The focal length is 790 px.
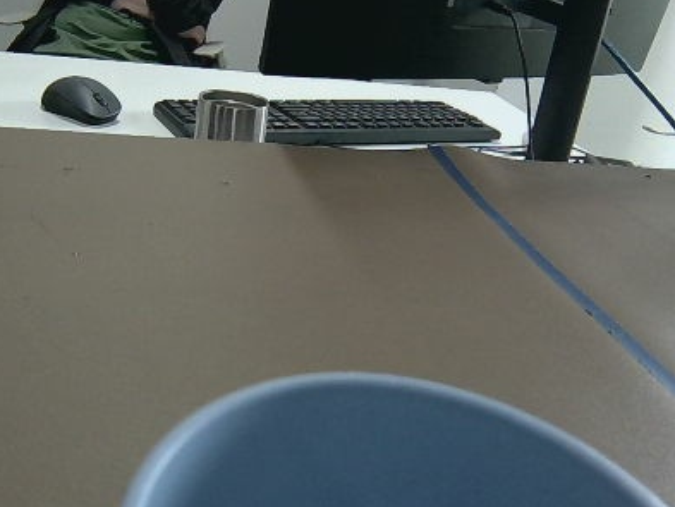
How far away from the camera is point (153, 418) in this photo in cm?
28.6

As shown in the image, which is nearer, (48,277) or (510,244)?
(48,277)

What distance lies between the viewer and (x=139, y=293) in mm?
370

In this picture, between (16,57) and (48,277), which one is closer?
(48,277)

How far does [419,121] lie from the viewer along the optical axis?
1.08 m

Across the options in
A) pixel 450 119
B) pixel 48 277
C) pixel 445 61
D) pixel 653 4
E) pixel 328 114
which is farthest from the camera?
pixel 450 119

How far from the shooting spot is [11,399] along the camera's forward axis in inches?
11.08

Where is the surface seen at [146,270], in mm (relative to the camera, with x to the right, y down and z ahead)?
(-95, 9, 391)

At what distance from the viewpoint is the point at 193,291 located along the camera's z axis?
38.0cm

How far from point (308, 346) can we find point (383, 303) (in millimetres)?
62

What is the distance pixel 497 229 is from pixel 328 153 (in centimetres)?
14.9

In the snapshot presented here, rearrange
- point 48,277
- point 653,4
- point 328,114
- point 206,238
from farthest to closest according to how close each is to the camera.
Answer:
point 328,114 → point 653,4 → point 206,238 → point 48,277

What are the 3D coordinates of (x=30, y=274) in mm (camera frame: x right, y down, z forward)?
(-147, 10, 368)

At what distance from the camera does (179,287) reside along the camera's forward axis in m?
0.38

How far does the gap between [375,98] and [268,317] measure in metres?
0.88

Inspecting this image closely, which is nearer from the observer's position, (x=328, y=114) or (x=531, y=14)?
(x=531, y=14)

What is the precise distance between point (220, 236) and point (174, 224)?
0.03 m

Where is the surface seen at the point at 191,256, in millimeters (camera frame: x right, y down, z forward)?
(-77, 2, 413)

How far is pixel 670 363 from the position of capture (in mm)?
391

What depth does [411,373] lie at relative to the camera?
34.4 centimetres

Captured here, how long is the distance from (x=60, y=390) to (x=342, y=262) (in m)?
0.19

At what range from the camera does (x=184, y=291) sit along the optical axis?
14.91 inches

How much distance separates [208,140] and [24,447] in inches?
14.19
